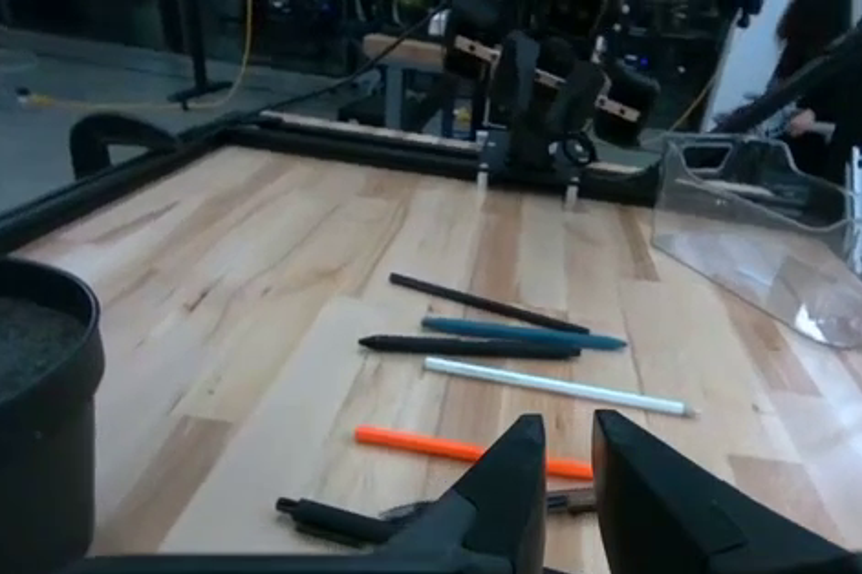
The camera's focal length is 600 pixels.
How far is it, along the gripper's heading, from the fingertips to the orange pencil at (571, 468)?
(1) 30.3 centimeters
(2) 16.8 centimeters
(2) 16.8 centimeters
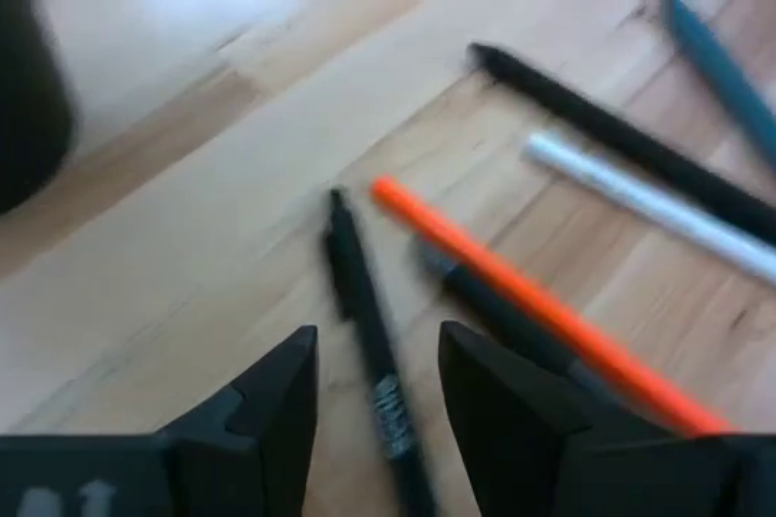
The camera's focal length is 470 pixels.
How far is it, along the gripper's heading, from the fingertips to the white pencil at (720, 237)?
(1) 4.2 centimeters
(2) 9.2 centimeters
(1) 4.2 centimeters
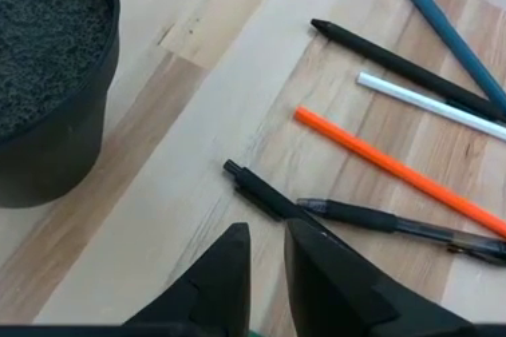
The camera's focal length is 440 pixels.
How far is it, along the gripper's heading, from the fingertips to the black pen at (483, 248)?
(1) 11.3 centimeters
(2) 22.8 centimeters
(1) 11.3 centimeters
